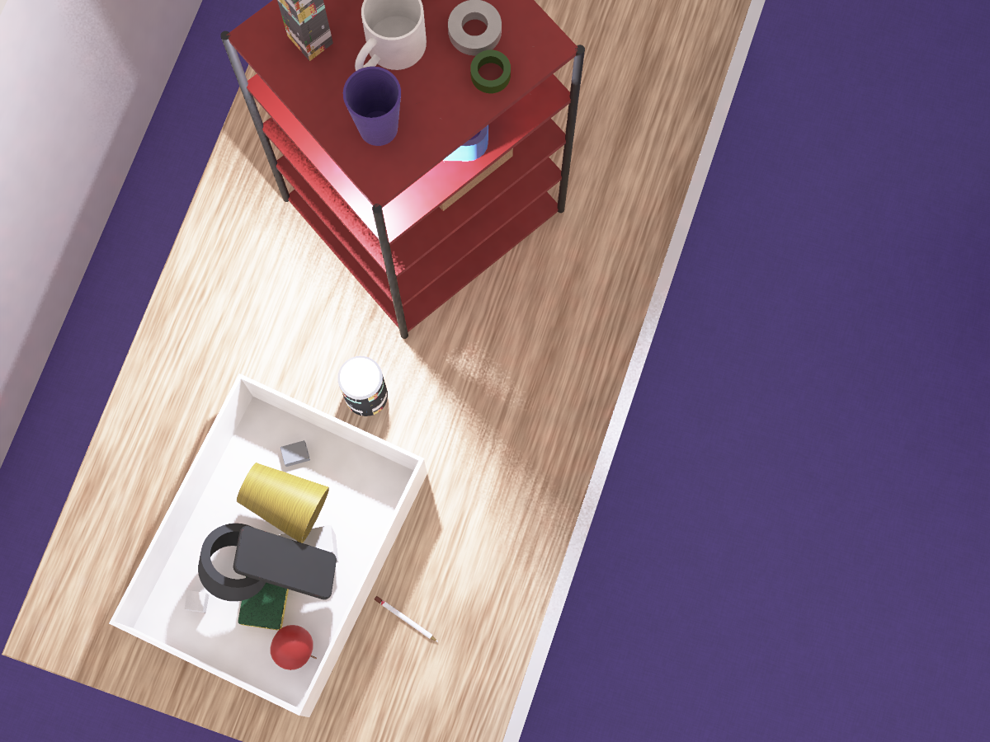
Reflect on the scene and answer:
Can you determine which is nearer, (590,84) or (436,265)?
(436,265)

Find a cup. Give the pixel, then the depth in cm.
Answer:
(283, 500), 217.5 cm

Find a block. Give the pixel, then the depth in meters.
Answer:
[294, 453], 2.308 meters

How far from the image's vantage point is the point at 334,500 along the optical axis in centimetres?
231.1

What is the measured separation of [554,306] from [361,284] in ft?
0.998

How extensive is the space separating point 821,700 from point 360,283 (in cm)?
120.2

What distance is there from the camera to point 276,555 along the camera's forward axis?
2.164 meters

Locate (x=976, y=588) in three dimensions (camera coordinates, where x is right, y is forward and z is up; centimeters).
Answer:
(91.4, 289.8, -41.3)

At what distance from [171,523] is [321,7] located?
82.5cm

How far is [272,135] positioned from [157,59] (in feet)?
3.348

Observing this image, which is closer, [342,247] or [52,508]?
[342,247]

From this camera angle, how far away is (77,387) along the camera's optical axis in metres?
2.994

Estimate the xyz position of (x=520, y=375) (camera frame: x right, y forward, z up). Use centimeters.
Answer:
(4.0, 236.1, -0.7)

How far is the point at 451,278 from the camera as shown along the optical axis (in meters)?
2.389

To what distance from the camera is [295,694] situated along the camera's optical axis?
224.1 centimetres

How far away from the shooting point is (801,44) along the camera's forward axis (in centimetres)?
317.3

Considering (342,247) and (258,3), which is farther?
(258,3)

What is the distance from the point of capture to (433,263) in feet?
7.376

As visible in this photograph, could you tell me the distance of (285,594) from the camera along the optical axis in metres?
2.250
